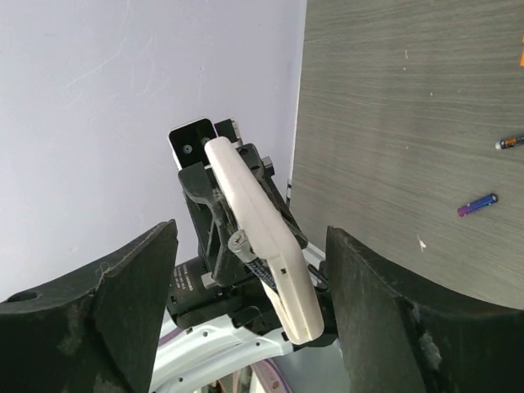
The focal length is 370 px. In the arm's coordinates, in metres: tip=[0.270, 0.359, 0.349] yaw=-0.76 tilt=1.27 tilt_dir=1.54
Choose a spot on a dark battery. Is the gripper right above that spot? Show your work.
Dark battery: pixel (242, 243)
Spot straight below the gripper: (249, 232)
Gap right in the picture ≈ 0.003 m
Gap up in the picture ≈ -0.002 m
Picture right, in the arm's axes = (cos(yaw), sin(yaw)) = (cos(-0.76), sin(-0.76)) = (0.725, -0.689)
Picture up, in the arm's axes = (-sin(yaw), cos(yaw)) = (0.689, 0.725)
Move = gap right · picture right + gap up · picture up = 0.003 · (0.725, -0.689) + (-0.002) · (0.689, 0.725) = (0.001, -0.004) m
Goal = tip + move = (0.270, 0.359) + (0.001, -0.004) = (0.271, 0.355) m
Length of the move = √(0.001² + (-0.004)²) = 0.004 m
Lined up (within 0.02 m)? 0.004 < 0.02, so yes
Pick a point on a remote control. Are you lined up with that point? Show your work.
Remote control: pixel (269, 233)
Spot straight below the gripper: (249, 232)
Gap right in the picture ≈ 0.014 m
Gap up in the picture ≈ 0.002 m
Picture right, in the arm's axes = (cos(yaw), sin(yaw)) = (cos(-0.76), sin(-0.76)) = (0.725, -0.689)
Picture up, in the arm's axes = (-sin(yaw), cos(yaw)) = (0.689, 0.725)
Move = gap right · picture right + gap up · picture up = 0.014 · (0.725, -0.689) + 0.002 · (0.689, 0.725) = (0.012, -0.008) m
Goal = tip + move = (0.270, 0.359) + (0.012, -0.008) = (0.282, 0.351) m
Length of the move = √(0.012² + (-0.008)²) = 0.014 m
Lined up (within 0.02 m)? 0.014 < 0.02, so yes
